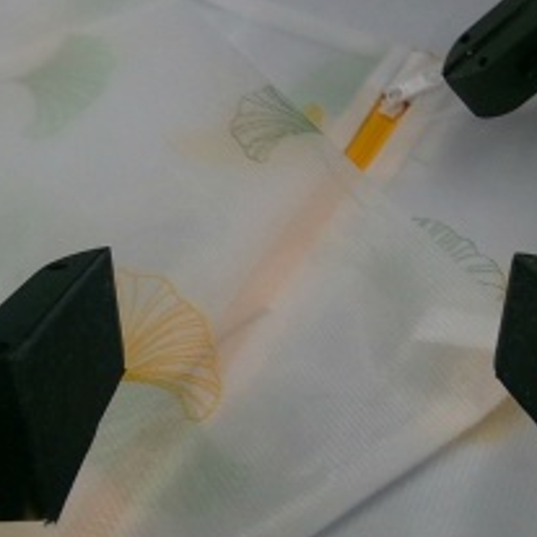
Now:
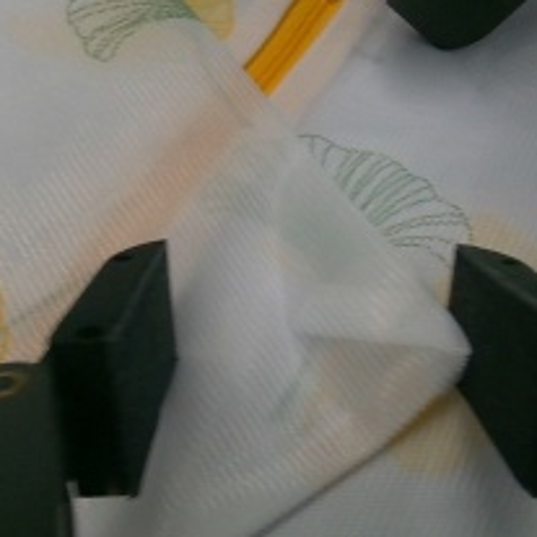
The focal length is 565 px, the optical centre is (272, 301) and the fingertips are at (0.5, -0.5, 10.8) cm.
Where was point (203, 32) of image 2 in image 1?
[323, 139]
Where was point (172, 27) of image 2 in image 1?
[305, 137]
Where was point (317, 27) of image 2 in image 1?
[383, 138]
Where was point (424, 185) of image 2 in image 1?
[468, 245]
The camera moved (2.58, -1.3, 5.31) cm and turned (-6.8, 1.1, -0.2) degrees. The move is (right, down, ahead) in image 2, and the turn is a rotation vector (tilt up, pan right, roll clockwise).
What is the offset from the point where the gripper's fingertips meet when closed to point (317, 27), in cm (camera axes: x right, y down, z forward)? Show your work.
In image 1: (383, 138)
Lens distortion: small
Without the rotation = (383, 138) rotated by (6.8, -1.1, 0.2) degrees = (377, 64)
Shift in x = 377 - 317 = 60 px
Pixels from centre = 377 - 272 = 105 px
Depth = (focal length * move right - pixels from centre * move ahead) / shift = (565 * 2.58 - 105 * 5.31) / 60 = (1457.7 - 557.55) / 60 = 900.15 / 60 = 15.0 cm
Right of the camera = (x - centre x) * depth / focal length = (317 - 272) * 15.0 / 565 = 1.2 cm
Down from the camera = (y - centre y) * depth / focal length = (27 - 301) * 15.0 / 565 = -7.3 cm
From the fingertips = (right, down, depth) - fingertips = (1.2, -7.3, 15.0) - (0.5, -0.5, 10.8) = (0.7, -6.8, 4.2) cm
Would closing now pinch that exact spot? no
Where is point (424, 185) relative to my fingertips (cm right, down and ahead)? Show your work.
In image 1: (468, 245)
Lens distortion: small
Without the rotation = (468, 245) rotated by (6.8, -1.1, 0.2) degrees = (460, 177)
Shift in x = 460 - 424 = 36 px
Pixels from centre = 460 - 272 = 188 px
Depth = (focal length * move right - pixels from centre * move ahead) / shift = (565 * 2.58 - 188 * 5.31) / 36 = (1457.7 - 998.28) / 36 = 459.42 / 36 = 12.8 cm
Right of the camera = (x - centre x) * depth / focal length = (424 - 272) * 12.8 / 565 = 3.4 cm
Down from the camera = (y - centre y) * depth / focal length = (185 - 301) * 12.8 / 565 = -2.6 cm
From the fingertips = (right, down, depth) - fingertips = (3.4, -2.6, 12.8) - (0.5, -0.5, 10.8) = (2.9, -2.1, 2.0) cm
Would closing now pinch that exact spot? no
